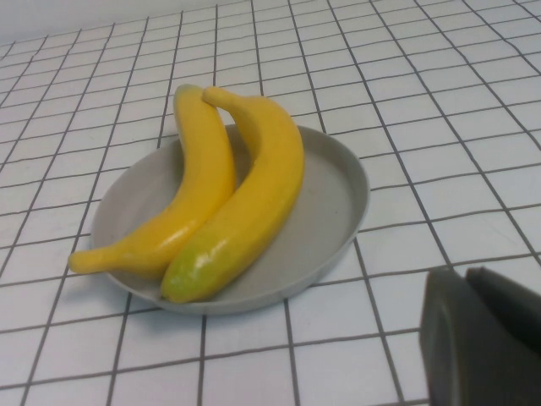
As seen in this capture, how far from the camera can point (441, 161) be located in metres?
0.380

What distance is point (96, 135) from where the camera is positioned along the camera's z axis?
0.496 meters

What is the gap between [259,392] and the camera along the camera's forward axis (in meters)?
0.260

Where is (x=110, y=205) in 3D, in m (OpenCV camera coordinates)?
(-0.116, -0.006, 0.377)

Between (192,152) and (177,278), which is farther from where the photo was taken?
(192,152)

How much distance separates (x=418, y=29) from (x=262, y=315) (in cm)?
41.0

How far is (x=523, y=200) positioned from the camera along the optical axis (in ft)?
1.103

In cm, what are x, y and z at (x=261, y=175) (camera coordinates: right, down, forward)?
(-0.5, -2.5, 32.5)

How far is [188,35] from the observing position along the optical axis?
66.6 centimetres

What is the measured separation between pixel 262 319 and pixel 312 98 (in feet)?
0.853

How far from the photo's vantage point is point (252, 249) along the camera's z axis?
0.297 metres

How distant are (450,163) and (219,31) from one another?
393 mm

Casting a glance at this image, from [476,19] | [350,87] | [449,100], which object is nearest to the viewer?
[449,100]

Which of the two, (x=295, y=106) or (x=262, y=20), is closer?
(x=295, y=106)

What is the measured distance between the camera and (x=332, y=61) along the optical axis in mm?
540

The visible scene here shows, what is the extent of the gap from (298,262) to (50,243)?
0.189 meters

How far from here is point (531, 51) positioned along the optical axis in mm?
488

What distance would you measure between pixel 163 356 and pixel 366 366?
0.111 m

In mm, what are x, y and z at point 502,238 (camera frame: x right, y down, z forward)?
(142, 15, 314)

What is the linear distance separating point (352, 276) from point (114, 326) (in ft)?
0.480

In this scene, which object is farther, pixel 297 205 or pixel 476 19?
pixel 476 19

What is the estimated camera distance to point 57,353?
301mm

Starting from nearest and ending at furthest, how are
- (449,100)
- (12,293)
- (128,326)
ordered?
(128,326)
(12,293)
(449,100)
